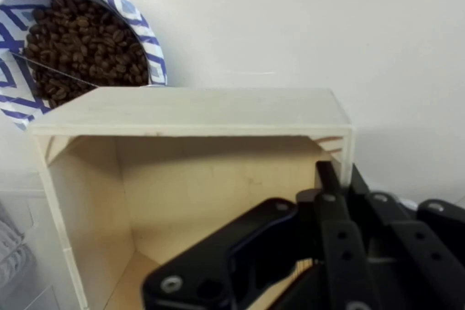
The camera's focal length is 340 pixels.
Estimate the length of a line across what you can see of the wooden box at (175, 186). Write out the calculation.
Actual size ≈ 13.8 cm
Endpoints: (52, 213), (352, 149)
Size in pixels = √((352 − 52)² + (213 − 149)²) = 307 px
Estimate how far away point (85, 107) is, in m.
0.16
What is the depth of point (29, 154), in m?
0.34
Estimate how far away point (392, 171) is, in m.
0.35
